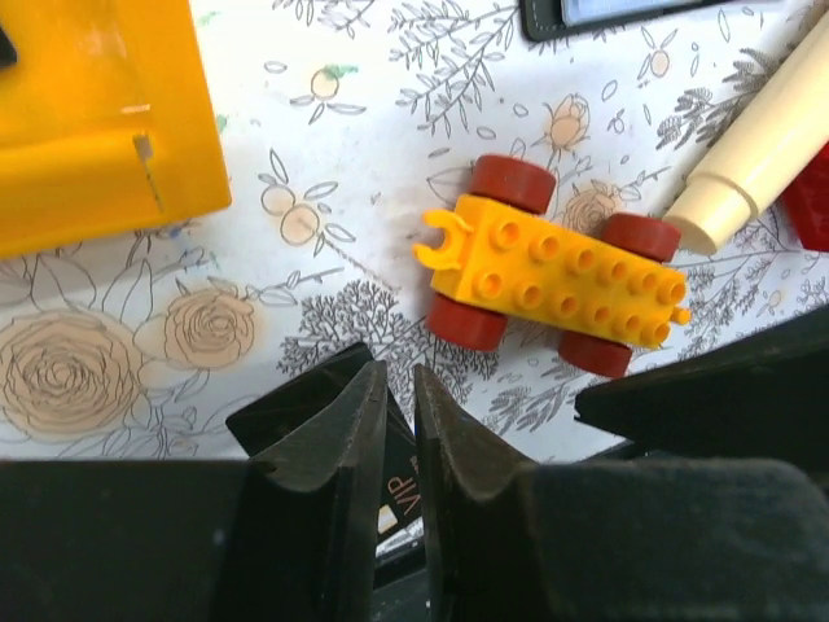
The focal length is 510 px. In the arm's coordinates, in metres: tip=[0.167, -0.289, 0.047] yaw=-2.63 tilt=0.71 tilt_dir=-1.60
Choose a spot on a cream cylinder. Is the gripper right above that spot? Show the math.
Cream cylinder: at (781, 130)
Where the gripper would land: (361, 343)
Gap right in the picture ≈ 0.159 m
Gap up in the picture ≈ 0.076 m
Picture right, in the arm's axes = (cos(yaw), sin(yaw)) = (cos(-2.63), sin(-2.63)) = (-0.872, -0.490)
Picture up, in the arm's axes = (-sin(yaw), cos(yaw)) = (0.490, -0.872)
Move = gap right × picture right + gap up × picture up = 0.159 × (-0.872, -0.490) + 0.076 × (0.490, -0.872) = (-0.101, -0.144) m
Target = tip + move = (0.167, -0.289) + (-0.101, -0.144) = (0.066, -0.433) m
Length of the move = √((-0.101)² + (-0.144)²) = 0.176 m
Lined up (within 0.02 m)? 0.176 ≥ 0.02, so no
